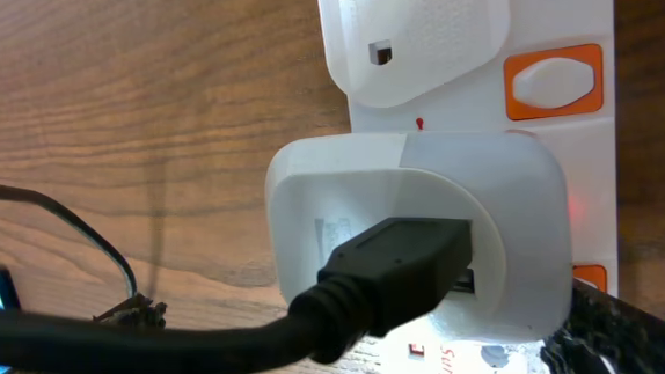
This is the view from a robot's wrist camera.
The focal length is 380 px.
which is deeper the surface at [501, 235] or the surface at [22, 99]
The surface at [22, 99]
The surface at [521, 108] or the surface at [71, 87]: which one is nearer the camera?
The surface at [521, 108]
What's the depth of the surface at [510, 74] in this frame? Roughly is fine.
Approx. 9 centimetres
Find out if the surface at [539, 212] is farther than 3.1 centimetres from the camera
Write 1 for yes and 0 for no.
1
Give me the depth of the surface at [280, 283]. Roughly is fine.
Approx. 10 centimetres
